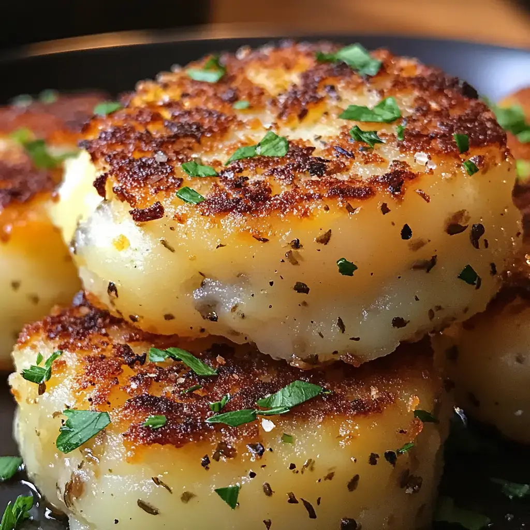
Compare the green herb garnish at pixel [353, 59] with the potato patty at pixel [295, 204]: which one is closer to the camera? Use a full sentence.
The green herb garnish at pixel [353, 59] and the potato patty at pixel [295, 204] differ in depth, and the closer of them is the potato patty.
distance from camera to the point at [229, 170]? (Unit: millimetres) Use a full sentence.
By my estimate, the point at [229, 170] is 144 mm from the camera.
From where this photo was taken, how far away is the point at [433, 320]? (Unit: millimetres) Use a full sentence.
The point at [433, 320] lies at roughly 141 mm from the camera.
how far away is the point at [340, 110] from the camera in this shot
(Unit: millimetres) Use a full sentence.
The point at [340, 110] lies at roughly 155 mm from the camera.
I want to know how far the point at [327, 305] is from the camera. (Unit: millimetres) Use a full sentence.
From the lens, the point at [327, 305] is about 137 mm away.
